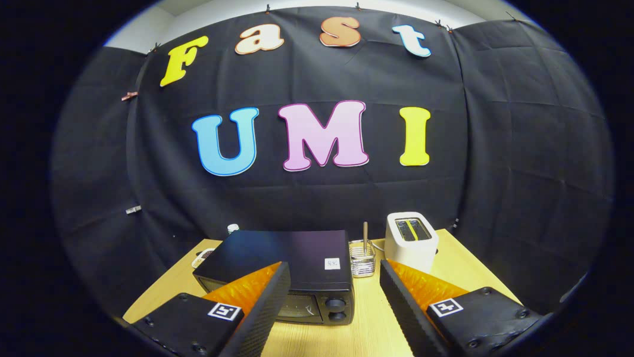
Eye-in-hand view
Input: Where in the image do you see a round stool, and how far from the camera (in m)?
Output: no round stool in this image
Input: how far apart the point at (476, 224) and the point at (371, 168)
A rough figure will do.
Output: 0.78 metres
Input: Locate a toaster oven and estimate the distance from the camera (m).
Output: (303, 256), 0.39 metres
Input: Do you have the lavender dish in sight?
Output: no
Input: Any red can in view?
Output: no
